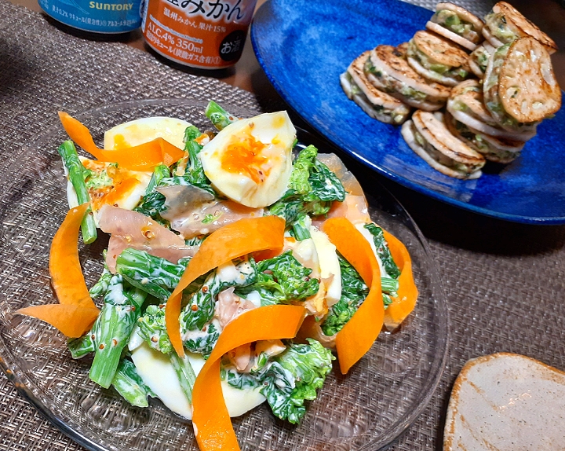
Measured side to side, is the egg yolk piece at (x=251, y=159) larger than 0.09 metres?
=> Nope.
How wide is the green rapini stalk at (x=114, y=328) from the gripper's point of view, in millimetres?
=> 15 millimetres.
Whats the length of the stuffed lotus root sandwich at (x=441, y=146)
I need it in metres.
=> 0.054 metres.
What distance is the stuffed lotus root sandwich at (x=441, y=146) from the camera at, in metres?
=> 0.421 metres.
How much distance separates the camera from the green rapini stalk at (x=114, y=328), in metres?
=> 0.292 metres.
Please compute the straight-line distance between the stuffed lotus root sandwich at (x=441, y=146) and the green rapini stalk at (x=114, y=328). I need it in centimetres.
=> 22.3 centimetres.
